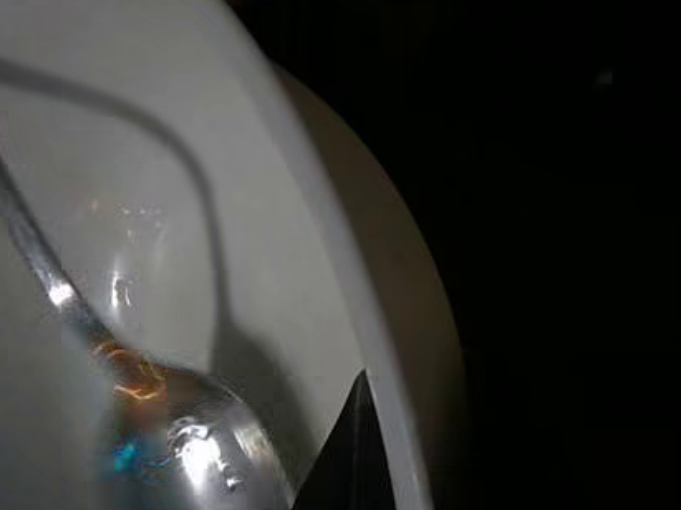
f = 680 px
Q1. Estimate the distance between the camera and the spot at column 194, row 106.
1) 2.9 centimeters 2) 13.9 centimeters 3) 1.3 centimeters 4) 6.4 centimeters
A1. 2) 13.9 centimeters

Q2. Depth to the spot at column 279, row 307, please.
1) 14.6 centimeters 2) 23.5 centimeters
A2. 1) 14.6 centimeters

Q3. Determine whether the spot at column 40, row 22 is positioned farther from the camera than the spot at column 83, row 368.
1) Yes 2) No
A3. 2) No

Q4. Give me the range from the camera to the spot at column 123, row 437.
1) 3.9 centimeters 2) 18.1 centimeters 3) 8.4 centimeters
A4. 2) 18.1 centimeters

